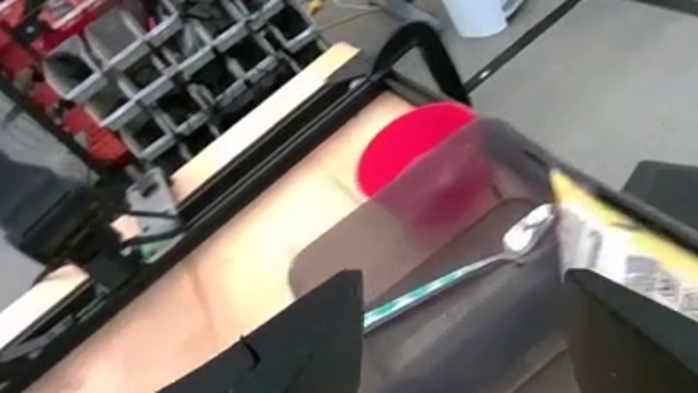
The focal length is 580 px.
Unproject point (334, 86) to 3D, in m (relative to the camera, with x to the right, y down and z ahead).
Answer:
(-0.016, -0.133, 0.704)

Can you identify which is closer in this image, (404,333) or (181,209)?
(404,333)

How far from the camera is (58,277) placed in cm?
76.5

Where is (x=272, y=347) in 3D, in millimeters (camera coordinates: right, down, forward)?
(-9, 19, 73)

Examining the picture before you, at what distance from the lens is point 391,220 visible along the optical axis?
1.461 ft

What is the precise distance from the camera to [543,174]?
1.357 ft

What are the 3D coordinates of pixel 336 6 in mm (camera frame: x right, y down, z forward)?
(-62, -1036, 3155)

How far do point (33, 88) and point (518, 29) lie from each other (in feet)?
6.149

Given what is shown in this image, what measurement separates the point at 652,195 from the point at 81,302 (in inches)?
30.10

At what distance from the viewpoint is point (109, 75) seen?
6.953ft

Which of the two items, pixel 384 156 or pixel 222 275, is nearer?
pixel 384 156

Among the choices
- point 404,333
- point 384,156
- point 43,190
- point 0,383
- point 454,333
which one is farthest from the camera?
point 0,383

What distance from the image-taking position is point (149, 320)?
621mm

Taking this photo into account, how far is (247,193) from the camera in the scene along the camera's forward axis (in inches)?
26.27

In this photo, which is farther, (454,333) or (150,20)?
(150,20)

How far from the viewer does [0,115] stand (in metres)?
2.446

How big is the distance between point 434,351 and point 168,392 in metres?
0.285

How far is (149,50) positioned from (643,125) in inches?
65.54

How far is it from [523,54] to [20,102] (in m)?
1.931

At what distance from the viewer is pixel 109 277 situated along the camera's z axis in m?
0.652

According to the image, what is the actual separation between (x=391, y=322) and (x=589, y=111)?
142.9 centimetres

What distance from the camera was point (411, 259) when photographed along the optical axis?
1.539 feet

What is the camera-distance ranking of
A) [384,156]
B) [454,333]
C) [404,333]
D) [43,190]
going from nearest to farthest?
[454,333]
[404,333]
[384,156]
[43,190]
